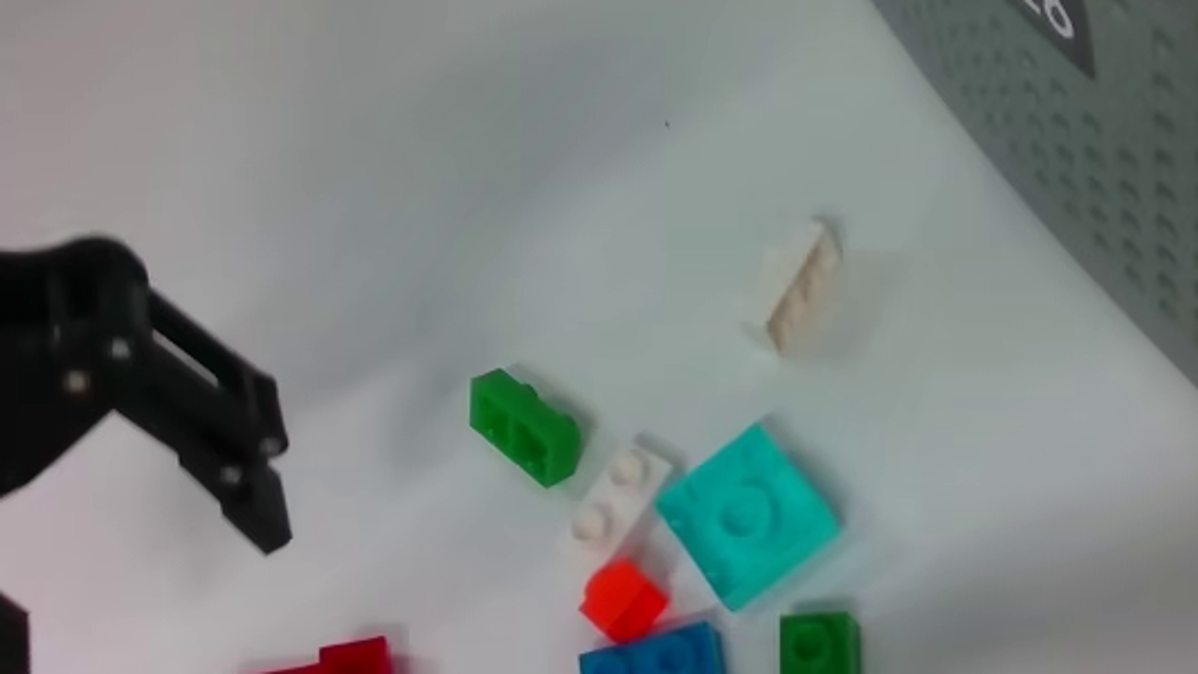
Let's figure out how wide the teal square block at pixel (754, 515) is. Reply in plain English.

The teal square block at pixel (754, 515) measures 33mm across.

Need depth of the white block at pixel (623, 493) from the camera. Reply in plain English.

The white block at pixel (623, 493) has a depth from the camera of 325mm.

